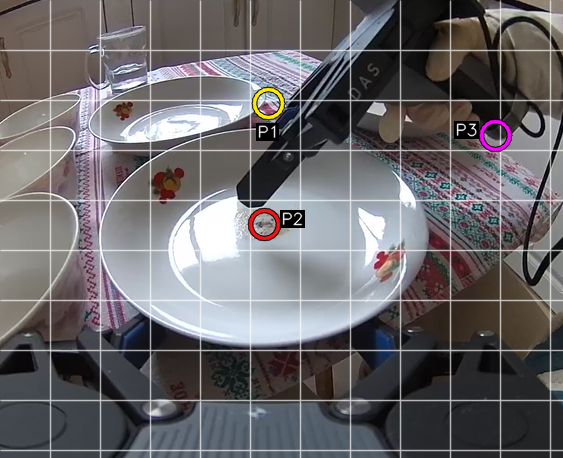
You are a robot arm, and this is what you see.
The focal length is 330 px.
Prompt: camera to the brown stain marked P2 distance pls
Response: Somewhere near 20.0 centimeters.

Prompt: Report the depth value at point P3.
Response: 20.7 centimeters from the camera.

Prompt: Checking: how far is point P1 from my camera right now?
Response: 38.8 centimeters, roughly.

